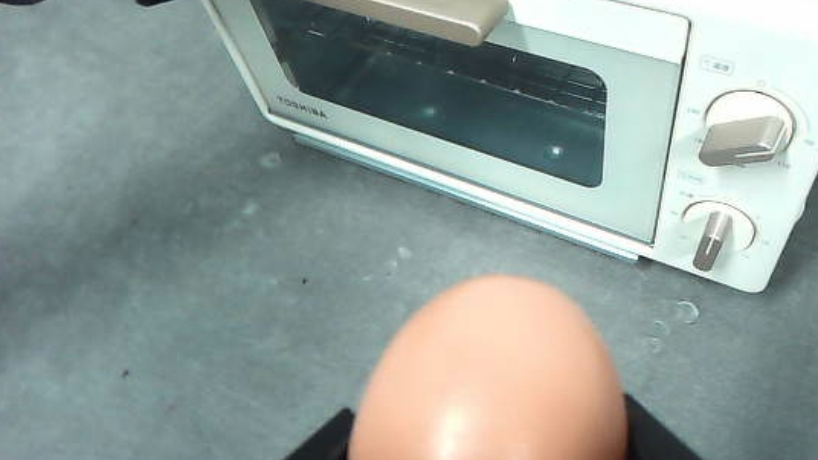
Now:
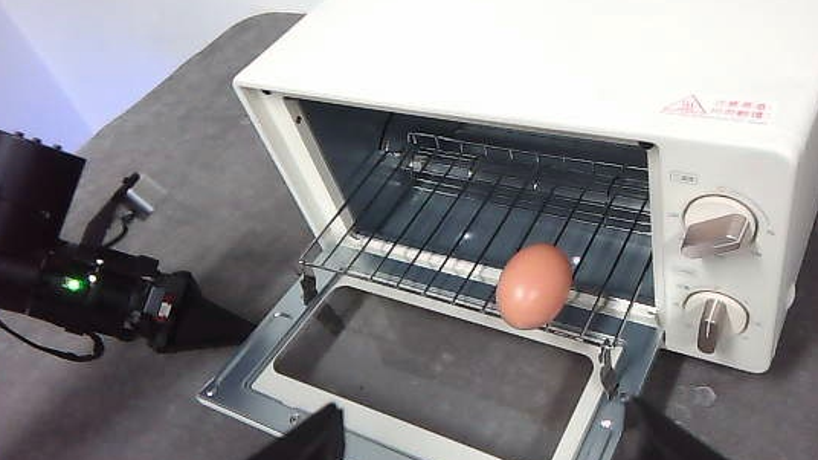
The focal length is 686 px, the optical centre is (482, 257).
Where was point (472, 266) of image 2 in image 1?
[437, 149]
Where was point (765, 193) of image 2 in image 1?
[812, 94]
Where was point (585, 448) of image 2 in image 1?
hidden
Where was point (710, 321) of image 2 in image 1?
[714, 237]
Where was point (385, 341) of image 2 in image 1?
[332, 228]
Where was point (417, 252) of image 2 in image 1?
[373, 128]
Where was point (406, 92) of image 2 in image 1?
out of view
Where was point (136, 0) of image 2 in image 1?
out of view
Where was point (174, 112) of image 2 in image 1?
out of view
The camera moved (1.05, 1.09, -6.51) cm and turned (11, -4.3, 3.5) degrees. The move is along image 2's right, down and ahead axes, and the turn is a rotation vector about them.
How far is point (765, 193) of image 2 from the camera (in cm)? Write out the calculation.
Same point in image 1: (812, 94)
Lens distortion: small
Without the rotation = (812, 94) rotated by (-11, 4.3, -3.5) degrees = (860, 204)
Shift in x = 860 − 765 = 95 px
Pixels from centre = 860 − 482 = 378 px
Depth = (focal length × move right − pixels from centre × move ahead) ÷ shift = (686 × 1.05 − 378 × (-6.51)) ÷ 95 = (720.3 − (-2460.78)) ÷ 95 = 3181.08 ÷ 95 = 33.5 cm
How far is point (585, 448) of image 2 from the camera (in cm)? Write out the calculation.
Same point in image 1: hidden, so can't triangulate
Depth by eye ≈ 41.7 cm
